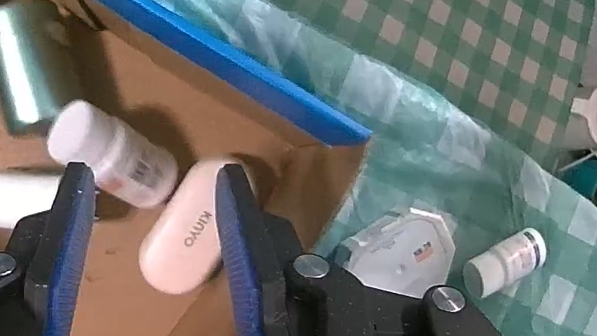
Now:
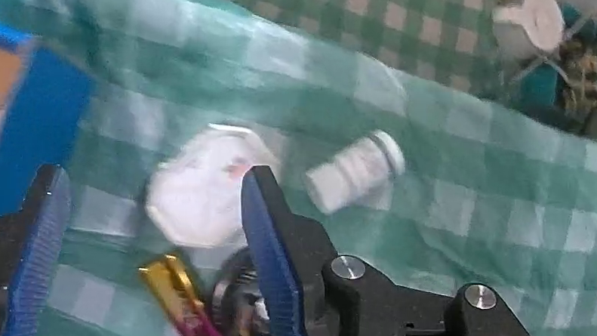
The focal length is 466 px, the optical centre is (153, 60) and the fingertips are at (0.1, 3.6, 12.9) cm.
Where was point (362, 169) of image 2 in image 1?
[517, 262]
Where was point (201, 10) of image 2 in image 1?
[407, 87]
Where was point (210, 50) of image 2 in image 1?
[412, 130]
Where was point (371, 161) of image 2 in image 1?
[525, 256]
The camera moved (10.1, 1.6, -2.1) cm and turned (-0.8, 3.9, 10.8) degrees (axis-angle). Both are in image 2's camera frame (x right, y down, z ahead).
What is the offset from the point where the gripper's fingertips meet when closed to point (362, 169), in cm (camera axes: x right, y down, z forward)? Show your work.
Same point in image 1: (517, 262)
Lens distortion: too large to triangulate
Depth by eye ≈ 21.9 cm
Right of the camera ≈ 10.8 cm
Down from the camera ≈ 5.6 cm
From the fingertips = (right, down, depth) − fingertips = (10.8, 5.6, 21.9) − (0.1, 3.6, 12.9) = (10.7, 2.0, 9.0) cm
Between the fingers? no
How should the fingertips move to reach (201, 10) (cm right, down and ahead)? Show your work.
Same point in image 1: (407, 87)
Lens distortion: too large to triangulate
Depth by eye ≈ 26.4 cm
Right of the camera = (x − centre x) × depth ÷ focal length = (201 − 153) × 26.4 ÷ 466 = 2.7 cm
Down from the camera = (y − centre y) × depth ÷ focal length = (10 − 60) × 26.4 ÷ 466 = -2.8 cm
From the fingertips = (right, down, depth) − fingertips = (2.7, -2.8, 26.4) − (0.1, 3.6, 12.9) = (2.6, -6.4, 13.5) cm
Between the fingers? no
